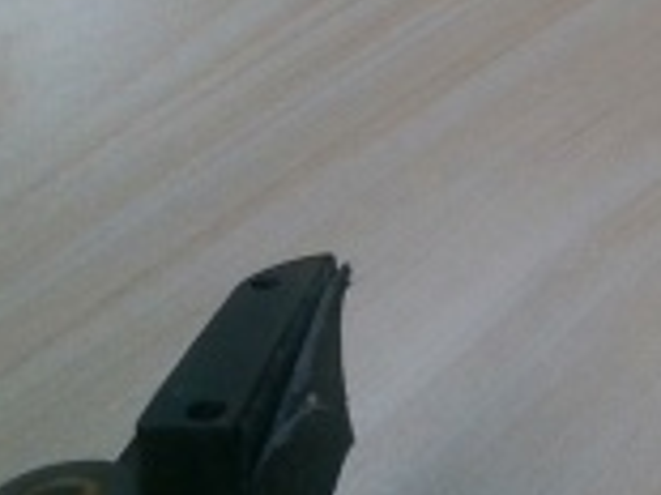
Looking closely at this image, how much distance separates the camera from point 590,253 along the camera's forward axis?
6.64 inches

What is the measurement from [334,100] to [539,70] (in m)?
0.044

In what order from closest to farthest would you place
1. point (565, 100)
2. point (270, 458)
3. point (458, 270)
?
point (270, 458), point (458, 270), point (565, 100)

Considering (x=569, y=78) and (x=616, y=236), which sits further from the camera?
(x=569, y=78)

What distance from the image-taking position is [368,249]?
0.169 metres

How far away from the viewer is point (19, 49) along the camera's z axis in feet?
0.636

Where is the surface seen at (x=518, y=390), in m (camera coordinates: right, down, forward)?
(0.032, 0.024, 0.153)

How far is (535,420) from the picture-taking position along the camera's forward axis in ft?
0.494

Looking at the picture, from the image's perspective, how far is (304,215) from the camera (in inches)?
6.82

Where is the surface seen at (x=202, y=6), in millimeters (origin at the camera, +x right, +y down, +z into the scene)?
(-26, -50, 202)

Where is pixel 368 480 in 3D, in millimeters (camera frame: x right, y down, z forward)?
(6, 36, 145)

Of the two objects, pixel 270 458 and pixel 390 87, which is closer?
pixel 270 458

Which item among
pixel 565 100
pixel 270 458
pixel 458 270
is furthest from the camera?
pixel 565 100

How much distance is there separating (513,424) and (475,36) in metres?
0.090

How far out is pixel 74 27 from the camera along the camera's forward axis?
19.8 centimetres

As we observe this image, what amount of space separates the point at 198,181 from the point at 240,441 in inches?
4.35

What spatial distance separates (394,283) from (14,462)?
6.6 cm

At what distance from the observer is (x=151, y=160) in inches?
7.07

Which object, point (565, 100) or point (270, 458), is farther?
point (565, 100)

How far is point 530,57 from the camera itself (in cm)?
19.6

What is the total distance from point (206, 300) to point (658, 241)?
8.4 centimetres

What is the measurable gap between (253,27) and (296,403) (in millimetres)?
132

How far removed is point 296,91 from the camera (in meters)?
0.190
